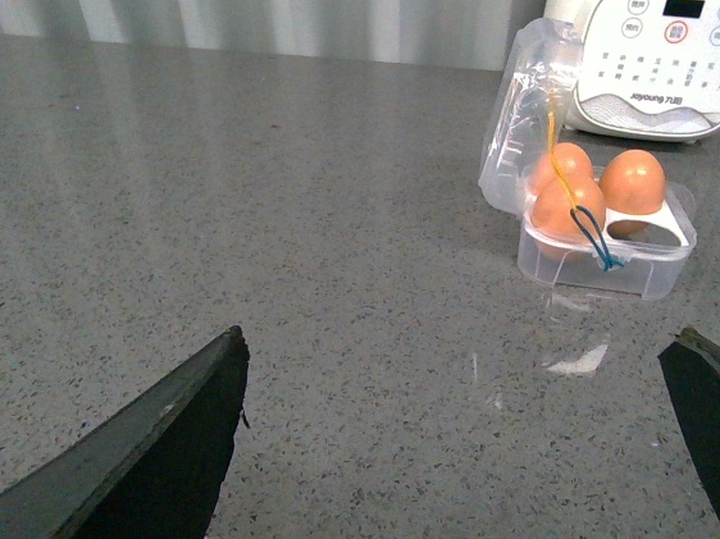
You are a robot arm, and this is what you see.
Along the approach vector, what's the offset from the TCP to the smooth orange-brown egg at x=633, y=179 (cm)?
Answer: 22.2 centimeters
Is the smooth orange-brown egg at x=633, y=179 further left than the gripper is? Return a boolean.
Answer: False
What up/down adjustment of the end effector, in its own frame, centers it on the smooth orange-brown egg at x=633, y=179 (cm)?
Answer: 6.0 centimeters down
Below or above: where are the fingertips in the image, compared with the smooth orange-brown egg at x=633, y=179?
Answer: Below
